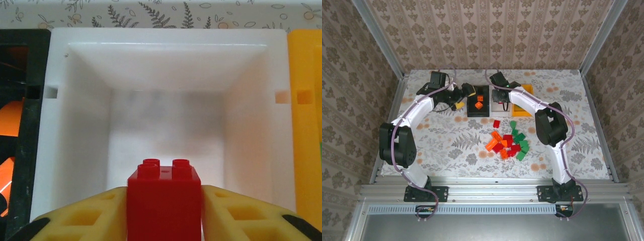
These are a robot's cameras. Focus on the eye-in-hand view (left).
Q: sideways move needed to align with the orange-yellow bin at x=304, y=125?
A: right: 64 millimetres
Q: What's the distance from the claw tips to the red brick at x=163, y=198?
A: 11 millimetres
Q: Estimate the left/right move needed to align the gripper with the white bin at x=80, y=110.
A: left: 50 millimetres
